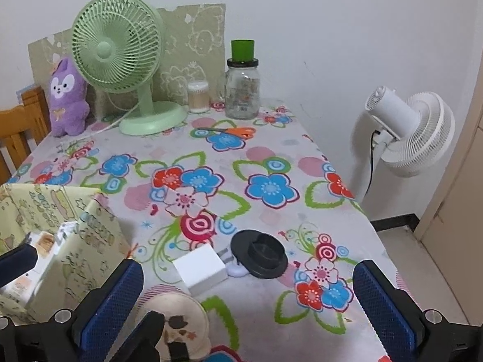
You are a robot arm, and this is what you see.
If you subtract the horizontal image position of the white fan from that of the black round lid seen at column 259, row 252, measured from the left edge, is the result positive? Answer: No
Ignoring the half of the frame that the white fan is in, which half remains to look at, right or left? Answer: Left
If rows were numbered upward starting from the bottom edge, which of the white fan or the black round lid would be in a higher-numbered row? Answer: The white fan
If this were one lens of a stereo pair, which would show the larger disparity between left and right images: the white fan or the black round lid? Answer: The black round lid
